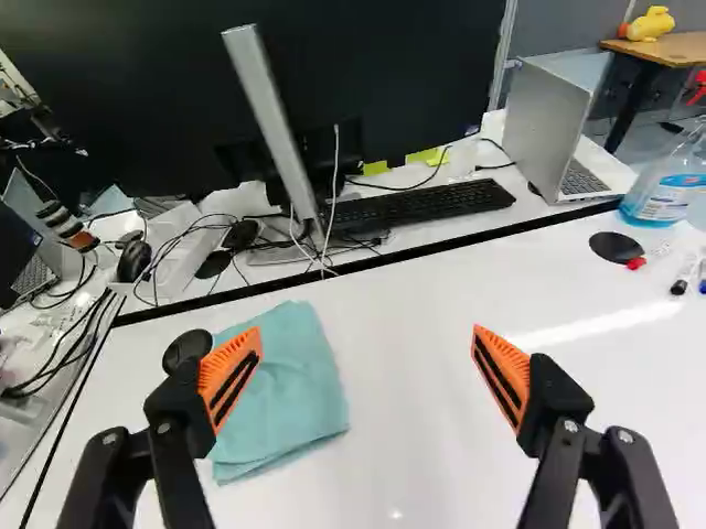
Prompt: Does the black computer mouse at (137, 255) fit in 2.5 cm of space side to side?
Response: no

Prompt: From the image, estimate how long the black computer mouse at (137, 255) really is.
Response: approximately 9.1 cm

